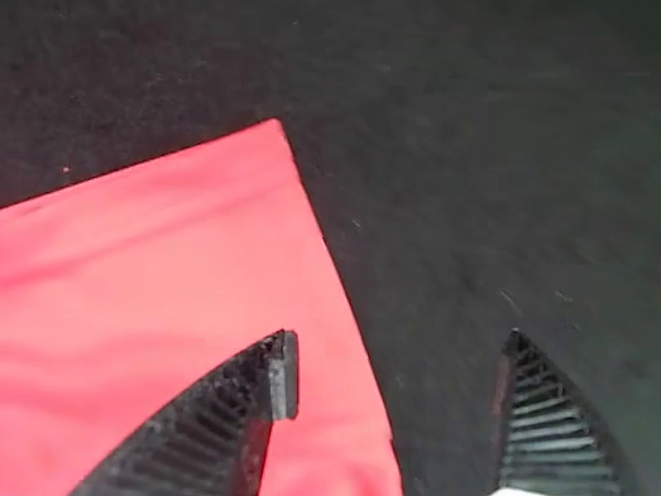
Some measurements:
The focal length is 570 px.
What's the distance to the surface at (x=188, y=489) from the camera position? Reply in plain English.
85 millimeters.

Estimate the distance that separates the surface at (x=61, y=157) and the red shirt near (x=111, y=297). Reply in plain English.
approx 45 millimeters

Need depth of the red shirt near (x=111, y=297) from the camera. Reply in plain English.
About 177 millimeters from the camera.

